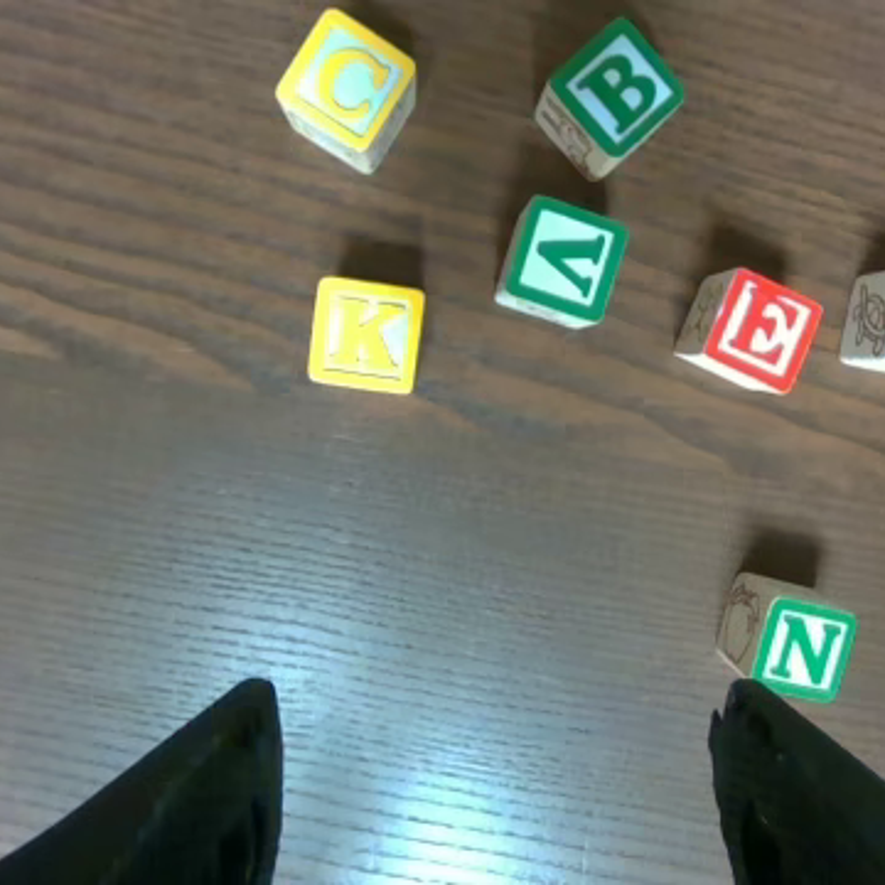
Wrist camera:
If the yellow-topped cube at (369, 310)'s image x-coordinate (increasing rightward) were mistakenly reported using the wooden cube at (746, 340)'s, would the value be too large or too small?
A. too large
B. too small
A.
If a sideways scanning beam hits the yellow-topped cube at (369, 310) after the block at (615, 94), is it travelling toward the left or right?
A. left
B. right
A.
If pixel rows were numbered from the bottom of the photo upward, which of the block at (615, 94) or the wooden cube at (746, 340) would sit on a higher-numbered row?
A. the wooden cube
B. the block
B.
